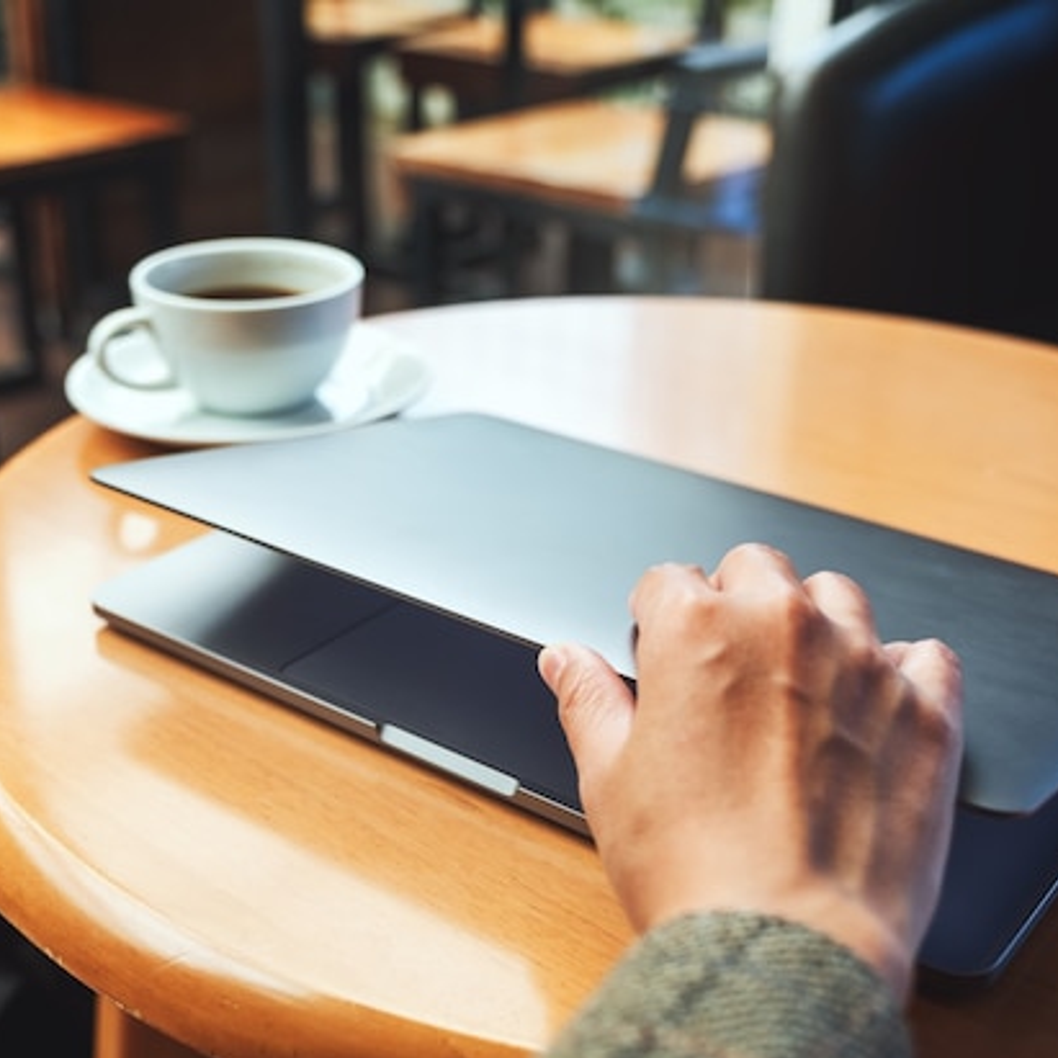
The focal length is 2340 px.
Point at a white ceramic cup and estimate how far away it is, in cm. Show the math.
Position in the image: (238, 323)
Endpoints: (88, 341), (359, 305)
Apparent size = √((359 − 88)² + (341 − 305)²) = 273 px
True size ≈ 10.1 cm
Distance from the camera = focal length × true size ÷ apparent size = 2340 × 10.1 ÷ 273 = 86.6 cm
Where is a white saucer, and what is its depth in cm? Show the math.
Position in the image: (189, 426)
Endpoints: (70, 405), (426, 384)
Apparent size = √((426 − 70)² + (405 − 384)²) = 357 px
True size ≈ 13.7 cm
Distance from the camera = focal length × true size ÷ apparent size = 2340 × 13.7 ÷ 357 = 89.8 cm
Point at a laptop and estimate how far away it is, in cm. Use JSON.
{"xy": [565, 547], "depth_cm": 72.5}
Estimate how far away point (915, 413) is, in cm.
95.0
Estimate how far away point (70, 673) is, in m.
0.748
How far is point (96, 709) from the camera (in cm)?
73.1
